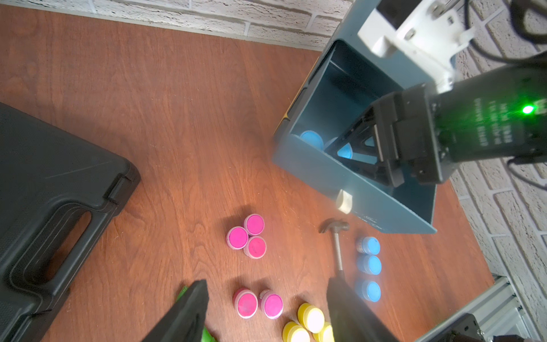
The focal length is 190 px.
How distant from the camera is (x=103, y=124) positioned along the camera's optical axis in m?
0.319

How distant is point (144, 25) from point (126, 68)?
0.358 ft

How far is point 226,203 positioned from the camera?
1.136 feet

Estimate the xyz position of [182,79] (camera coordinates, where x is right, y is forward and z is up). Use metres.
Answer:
(-0.176, 0.389, 0.182)

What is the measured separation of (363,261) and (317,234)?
104mm

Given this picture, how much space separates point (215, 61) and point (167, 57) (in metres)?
0.096

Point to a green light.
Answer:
(528, 110)

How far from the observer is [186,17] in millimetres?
429

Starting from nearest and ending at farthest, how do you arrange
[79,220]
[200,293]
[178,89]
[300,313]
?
[200,293]
[79,220]
[300,313]
[178,89]

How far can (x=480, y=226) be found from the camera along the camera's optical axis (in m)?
0.561

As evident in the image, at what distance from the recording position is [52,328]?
0.237 metres

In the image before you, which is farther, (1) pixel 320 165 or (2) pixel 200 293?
(1) pixel 320 165

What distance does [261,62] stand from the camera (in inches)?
18.41

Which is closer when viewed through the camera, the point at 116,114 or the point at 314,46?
the point at 116,114

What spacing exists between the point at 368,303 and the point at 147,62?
2.039 ft

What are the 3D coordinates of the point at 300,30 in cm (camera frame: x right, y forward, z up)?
(8.5, 52.3, 37.2)

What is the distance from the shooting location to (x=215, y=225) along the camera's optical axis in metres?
0.330

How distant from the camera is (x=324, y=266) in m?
0.372
